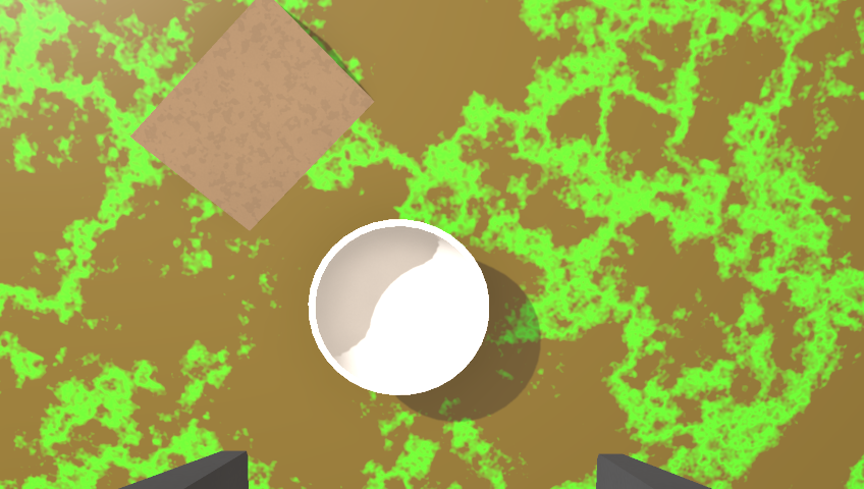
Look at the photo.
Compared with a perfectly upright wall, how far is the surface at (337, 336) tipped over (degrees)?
35 deg
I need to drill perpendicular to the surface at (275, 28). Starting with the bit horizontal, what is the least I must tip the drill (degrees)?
73 deg
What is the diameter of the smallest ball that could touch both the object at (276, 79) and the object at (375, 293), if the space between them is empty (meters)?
0.039 meters
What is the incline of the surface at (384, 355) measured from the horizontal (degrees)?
42 deg
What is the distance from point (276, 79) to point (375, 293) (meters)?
0.107 meters
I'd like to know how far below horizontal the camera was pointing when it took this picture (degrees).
81 deg
